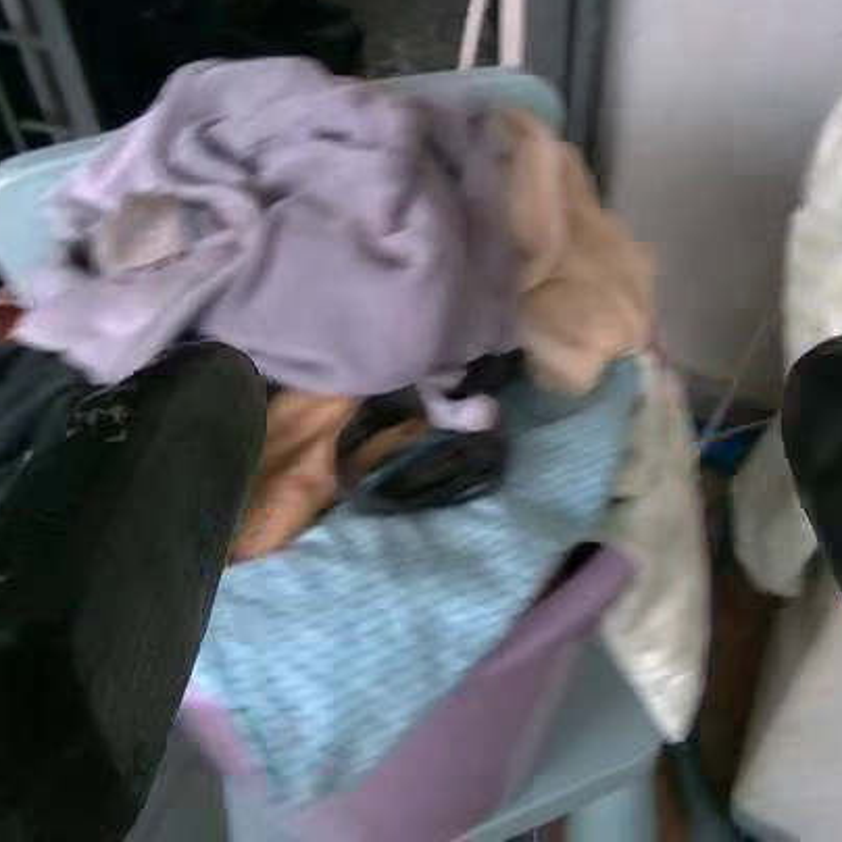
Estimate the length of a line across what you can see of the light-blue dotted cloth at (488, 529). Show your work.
Actual size ≈ 20.2 cm
Opposite edges: (236, 719), (628, 425)
Size in the image = √((628 - 236)² + (719 - 425)²) = 490 px
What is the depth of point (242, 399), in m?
0.099
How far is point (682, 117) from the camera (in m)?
0.936
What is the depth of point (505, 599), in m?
0.310
